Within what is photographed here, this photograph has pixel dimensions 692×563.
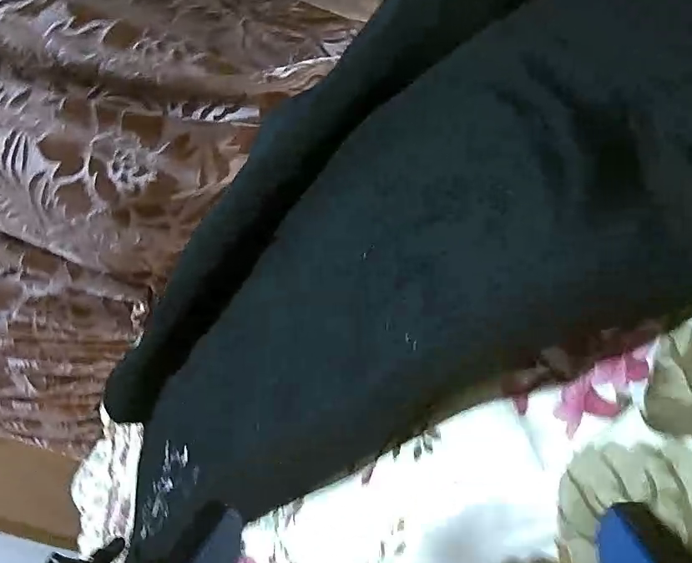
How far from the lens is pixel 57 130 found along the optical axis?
47.0 centimetres

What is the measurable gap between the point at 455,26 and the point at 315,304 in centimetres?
16.2

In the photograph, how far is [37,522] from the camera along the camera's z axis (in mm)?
1488

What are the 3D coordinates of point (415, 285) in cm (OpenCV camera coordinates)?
(2.5, 0.1, 18.8)

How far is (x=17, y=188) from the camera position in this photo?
19.95 inches

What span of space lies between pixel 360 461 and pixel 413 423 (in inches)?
1.14

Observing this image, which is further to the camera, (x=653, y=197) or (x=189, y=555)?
(x=653, y=197)

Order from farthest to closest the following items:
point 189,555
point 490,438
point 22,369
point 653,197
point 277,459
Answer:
point 22,369 > point 277,459 > point 490,438 > point 653,197 > point 189,555

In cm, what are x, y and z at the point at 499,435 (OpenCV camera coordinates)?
(4.3, 4.3, 13.6)

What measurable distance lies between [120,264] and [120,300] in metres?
0.077

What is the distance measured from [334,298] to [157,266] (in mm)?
502

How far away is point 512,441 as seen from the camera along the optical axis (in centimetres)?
13.1

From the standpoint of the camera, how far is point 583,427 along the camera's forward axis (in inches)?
4.54

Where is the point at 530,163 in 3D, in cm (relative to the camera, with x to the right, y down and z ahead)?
(5.9, -4.0, 15.8)

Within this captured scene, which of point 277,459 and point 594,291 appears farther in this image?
point 277,459

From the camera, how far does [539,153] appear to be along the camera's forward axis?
15.6 centimetres

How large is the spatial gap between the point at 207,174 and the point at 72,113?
0.173 meters

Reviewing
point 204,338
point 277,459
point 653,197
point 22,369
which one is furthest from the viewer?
point 22,369

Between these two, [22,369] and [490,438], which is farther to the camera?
[22,369]

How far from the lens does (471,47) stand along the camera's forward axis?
224 mm

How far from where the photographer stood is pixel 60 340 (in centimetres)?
72.5

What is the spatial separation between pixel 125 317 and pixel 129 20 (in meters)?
0.456

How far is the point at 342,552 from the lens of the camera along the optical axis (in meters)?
0.169
